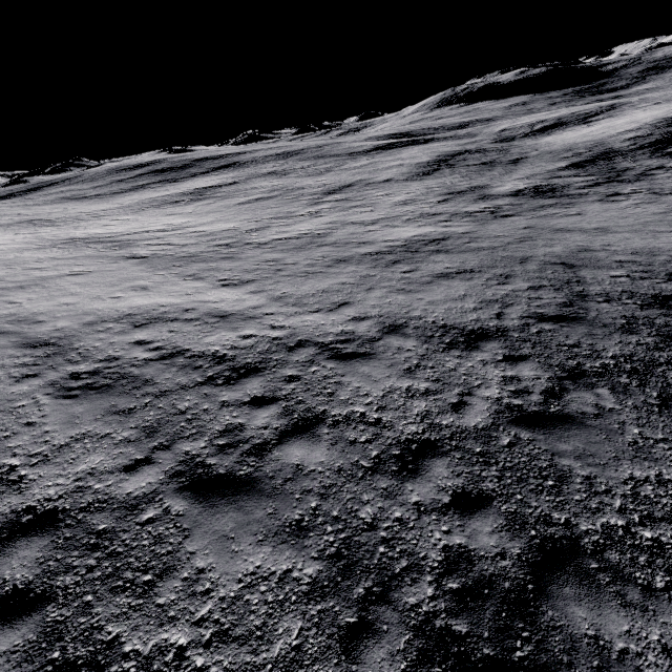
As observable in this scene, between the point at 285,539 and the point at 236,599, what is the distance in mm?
852

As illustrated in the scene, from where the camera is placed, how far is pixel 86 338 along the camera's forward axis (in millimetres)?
8906

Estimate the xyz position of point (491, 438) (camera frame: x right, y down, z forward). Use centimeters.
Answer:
(277, 182, 597)

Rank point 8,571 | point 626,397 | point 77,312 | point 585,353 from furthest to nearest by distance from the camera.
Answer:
point 77,312, point 585,353, point 626,397, point 8,571

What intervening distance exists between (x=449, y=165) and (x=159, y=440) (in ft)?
117

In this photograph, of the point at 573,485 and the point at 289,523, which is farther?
the point at 573,485

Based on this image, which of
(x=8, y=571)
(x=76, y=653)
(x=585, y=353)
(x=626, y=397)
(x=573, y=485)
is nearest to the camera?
(x=76, y=653)

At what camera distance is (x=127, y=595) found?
407cm

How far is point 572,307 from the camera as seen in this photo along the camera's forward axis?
9586 mm

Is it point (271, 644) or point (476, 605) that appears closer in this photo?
point (271, 644)

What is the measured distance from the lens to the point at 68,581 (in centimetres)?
418

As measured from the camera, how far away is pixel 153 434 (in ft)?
20.2

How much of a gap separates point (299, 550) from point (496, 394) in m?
4.78

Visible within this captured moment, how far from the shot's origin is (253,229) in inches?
799

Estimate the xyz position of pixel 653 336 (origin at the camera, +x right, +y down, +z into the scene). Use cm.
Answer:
(775, 1, 820)

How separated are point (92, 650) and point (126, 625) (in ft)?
1.08

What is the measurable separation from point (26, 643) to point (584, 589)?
6.46 m

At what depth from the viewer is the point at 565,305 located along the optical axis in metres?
9.72

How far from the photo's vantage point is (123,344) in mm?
8680

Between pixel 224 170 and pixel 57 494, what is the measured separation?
63.7 metres

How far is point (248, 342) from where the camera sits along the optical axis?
8758 mm

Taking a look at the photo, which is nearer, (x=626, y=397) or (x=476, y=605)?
(x=476, y=605)

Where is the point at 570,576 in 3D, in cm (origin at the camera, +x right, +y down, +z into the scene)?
(297, 305, 425)
